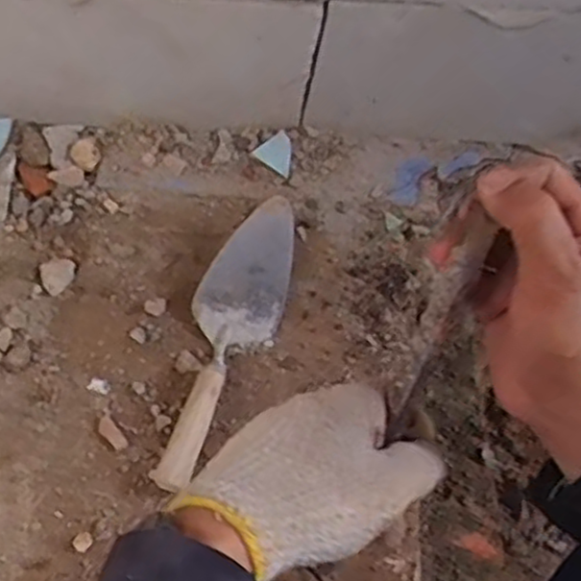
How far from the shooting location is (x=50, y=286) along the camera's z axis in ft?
2.56

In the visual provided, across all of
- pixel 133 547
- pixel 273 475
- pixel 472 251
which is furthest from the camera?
pixel 472 251

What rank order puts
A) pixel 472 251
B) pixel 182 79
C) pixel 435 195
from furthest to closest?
pixel 435 195
pixel 182 79
pixel 472 251

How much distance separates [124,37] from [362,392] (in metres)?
0.53

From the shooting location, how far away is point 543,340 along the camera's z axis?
361 mm

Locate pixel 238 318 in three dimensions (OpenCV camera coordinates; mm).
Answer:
(-54, 29, 773)

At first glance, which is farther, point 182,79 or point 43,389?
point 182,79

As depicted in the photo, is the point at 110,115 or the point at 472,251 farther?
the point at 110,115

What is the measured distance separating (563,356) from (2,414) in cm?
54.2

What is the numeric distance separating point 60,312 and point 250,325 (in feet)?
0.66

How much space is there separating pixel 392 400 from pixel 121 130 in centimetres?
57.9

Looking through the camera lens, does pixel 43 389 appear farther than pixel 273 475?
Yes

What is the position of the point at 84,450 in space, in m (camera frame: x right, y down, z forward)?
(-0.201, 0.156, 0.701)

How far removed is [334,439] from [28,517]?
43.2cm

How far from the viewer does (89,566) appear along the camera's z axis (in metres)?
0.65

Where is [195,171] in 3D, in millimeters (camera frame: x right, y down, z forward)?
(-110, -136, 855)

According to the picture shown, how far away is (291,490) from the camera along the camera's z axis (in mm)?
332

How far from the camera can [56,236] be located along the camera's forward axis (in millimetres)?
810

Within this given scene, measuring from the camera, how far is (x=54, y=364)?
0.74 m

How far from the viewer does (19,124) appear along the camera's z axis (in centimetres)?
84.7

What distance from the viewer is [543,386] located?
1.245ft

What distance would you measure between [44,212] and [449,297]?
22.37 inches

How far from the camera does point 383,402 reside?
0.39 metres
